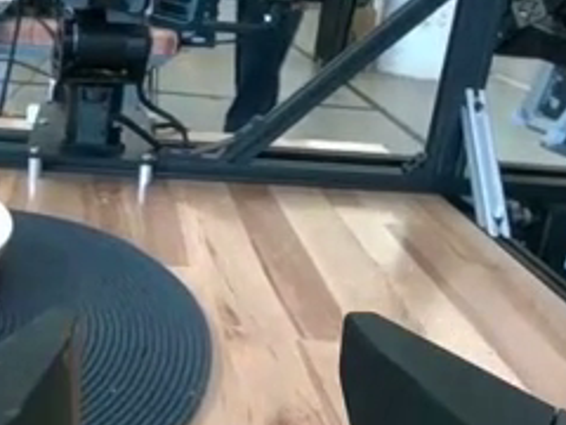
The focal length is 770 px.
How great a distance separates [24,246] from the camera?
547 millimetres

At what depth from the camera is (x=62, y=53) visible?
26.68 inches

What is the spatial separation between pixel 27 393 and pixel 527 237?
857 millimetres

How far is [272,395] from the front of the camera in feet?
1.41

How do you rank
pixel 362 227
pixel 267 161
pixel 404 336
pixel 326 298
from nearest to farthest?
pixel 404 336 → pixel 326 298 → pixel 362 227 → pixel 267 161

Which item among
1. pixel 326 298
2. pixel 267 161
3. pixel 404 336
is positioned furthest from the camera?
pixel 267 161

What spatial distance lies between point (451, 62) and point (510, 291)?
26.9 cm

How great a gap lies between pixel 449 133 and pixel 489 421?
766 mm

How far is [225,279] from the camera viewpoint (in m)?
0.56

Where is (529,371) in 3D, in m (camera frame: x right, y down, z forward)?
(0.150, 0.099, 0.505)

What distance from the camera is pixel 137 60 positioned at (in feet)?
2.32

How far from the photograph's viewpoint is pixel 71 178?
2.354ft

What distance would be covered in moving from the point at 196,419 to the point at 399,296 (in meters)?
0.23

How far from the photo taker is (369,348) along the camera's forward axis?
3.93 inches

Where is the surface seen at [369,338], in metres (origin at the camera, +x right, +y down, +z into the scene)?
(0.011, 0.016, 0.101)

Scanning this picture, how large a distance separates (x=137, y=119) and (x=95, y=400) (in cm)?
43.8

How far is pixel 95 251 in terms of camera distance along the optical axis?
22.11 inches

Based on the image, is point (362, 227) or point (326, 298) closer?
point (326, 298)

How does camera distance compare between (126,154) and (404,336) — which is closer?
(404,336)

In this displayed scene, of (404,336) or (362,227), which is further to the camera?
(362,227)

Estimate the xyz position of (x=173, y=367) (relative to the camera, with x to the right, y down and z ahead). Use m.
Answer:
(-0.064, 0.089, 0.435)

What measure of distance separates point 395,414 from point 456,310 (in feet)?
1.63

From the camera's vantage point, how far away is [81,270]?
1.734 feet
